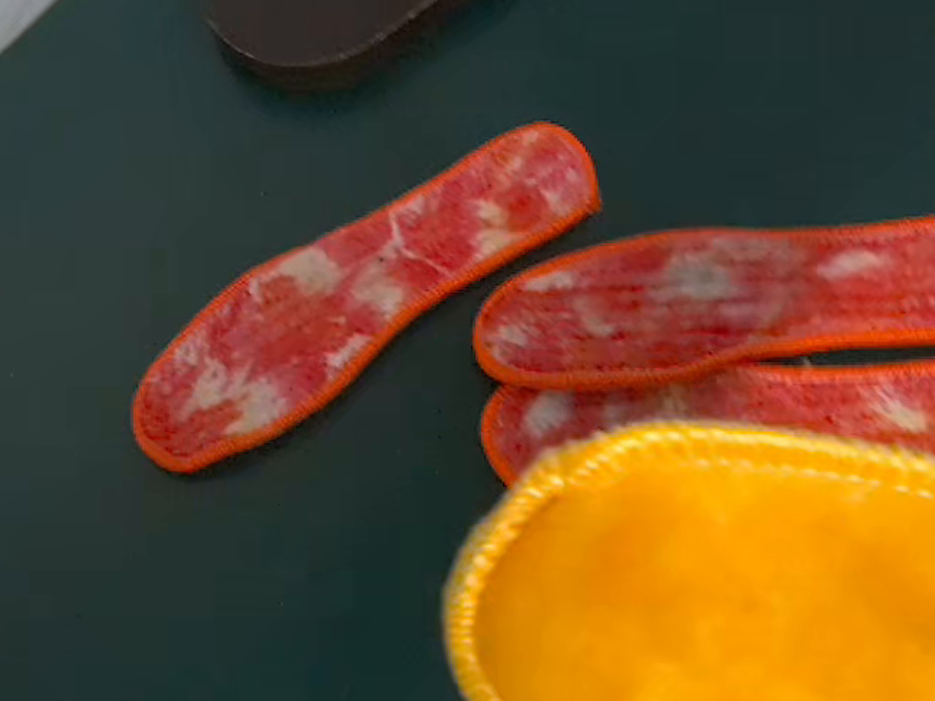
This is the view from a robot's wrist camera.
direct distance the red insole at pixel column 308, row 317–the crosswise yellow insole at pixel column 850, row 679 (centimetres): 30.0
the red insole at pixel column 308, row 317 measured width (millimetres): 58
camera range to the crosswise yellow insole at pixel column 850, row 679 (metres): 0.182
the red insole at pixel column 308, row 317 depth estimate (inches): 17.3
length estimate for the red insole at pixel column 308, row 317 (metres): 0.241
